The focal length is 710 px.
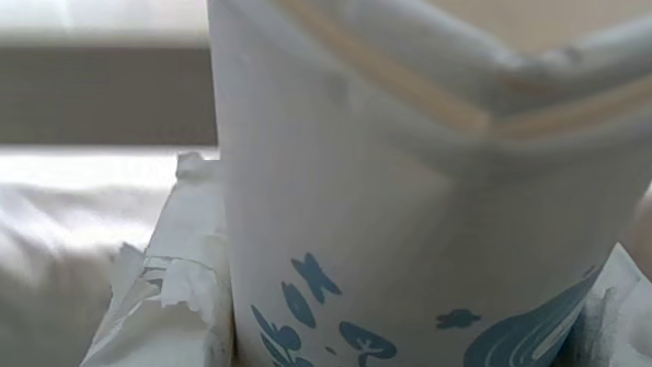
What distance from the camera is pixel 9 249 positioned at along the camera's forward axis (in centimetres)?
82.7

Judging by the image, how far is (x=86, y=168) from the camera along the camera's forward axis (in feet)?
2.859

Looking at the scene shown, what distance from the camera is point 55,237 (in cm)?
83.3

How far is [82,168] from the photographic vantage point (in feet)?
2.860

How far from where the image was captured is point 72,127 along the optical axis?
1.882 feet

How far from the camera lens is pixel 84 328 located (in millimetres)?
826

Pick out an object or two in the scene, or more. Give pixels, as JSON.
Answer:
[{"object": "cup", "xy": [450, 174]}]

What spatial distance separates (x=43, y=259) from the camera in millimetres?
822

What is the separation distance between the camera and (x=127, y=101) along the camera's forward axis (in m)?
0.560
